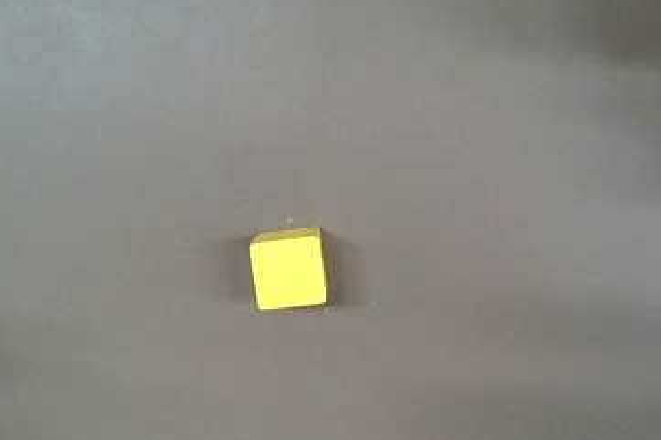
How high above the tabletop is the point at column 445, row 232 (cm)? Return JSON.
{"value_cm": 0.0}

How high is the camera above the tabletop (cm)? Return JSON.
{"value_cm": 54.5}

